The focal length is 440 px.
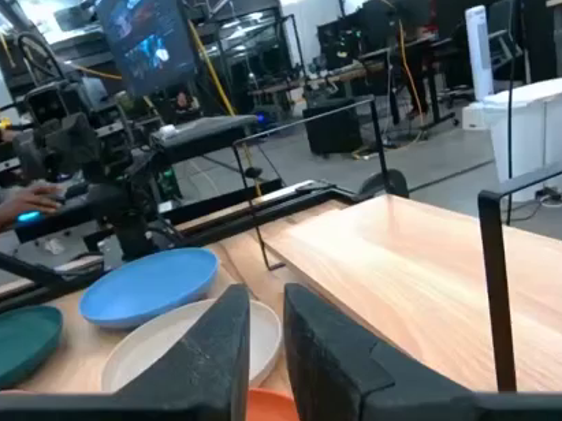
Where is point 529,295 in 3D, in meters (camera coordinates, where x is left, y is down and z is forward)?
(-0.181, 0.063, 0.345)

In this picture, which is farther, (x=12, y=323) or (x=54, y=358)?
(x=12, y=323)

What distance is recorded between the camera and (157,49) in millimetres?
1251

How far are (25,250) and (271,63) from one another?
4.026m

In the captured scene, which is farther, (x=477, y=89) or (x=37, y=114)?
(x=477, y=89)

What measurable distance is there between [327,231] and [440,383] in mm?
492

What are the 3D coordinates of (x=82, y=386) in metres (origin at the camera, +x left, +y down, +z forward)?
(0.204, 0.181, 0.432)

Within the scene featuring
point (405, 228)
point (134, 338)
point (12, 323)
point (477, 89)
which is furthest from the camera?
point (477, 89)

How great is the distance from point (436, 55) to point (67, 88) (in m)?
4.057

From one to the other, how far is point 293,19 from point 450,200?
111.12 inches

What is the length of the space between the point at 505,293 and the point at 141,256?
1.991 feet

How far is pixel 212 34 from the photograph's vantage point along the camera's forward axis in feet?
14.706

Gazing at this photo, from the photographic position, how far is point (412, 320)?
1.143 feet

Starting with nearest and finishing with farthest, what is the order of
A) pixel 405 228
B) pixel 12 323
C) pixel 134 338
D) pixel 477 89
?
pixel 134 338
pixel 405 228
pixel 12 323
pixel 477 89

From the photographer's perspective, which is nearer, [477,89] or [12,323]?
[12,323]

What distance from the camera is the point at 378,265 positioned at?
0.449 m

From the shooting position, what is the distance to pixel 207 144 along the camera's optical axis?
3.832ft

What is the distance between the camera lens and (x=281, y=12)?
15.115ft

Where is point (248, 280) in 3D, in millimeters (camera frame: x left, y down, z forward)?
(44, 92, 581)

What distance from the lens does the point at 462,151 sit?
3459 mm

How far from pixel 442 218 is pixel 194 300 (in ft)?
0.988

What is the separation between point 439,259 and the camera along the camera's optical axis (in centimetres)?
43.6

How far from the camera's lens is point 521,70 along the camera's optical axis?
13.680 feet
